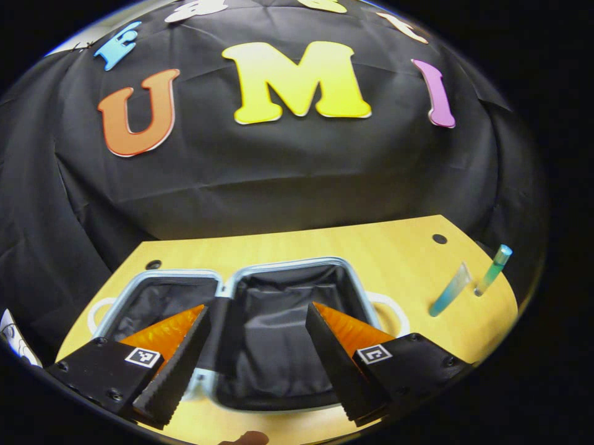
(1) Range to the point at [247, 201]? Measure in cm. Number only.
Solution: 49.5
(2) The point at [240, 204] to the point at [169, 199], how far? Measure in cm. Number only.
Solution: 20.9
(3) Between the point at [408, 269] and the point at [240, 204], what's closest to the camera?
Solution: point at [408, 269]
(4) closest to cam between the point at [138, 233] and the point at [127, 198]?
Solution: point at [127, 198]
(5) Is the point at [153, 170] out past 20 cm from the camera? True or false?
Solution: True
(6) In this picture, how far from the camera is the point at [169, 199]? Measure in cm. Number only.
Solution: 45.9
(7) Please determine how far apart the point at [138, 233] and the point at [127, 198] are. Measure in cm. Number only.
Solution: 15.8
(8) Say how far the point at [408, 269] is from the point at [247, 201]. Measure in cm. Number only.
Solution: 44.1
